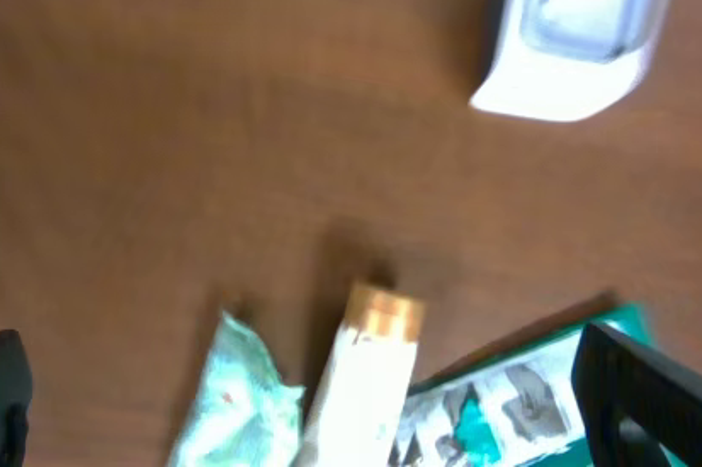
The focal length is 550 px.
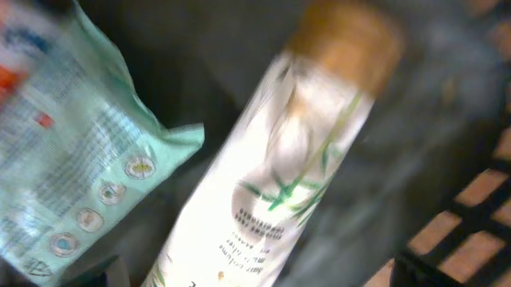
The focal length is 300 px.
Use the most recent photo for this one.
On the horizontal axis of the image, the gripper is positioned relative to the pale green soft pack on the right.
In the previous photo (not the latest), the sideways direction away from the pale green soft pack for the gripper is right.
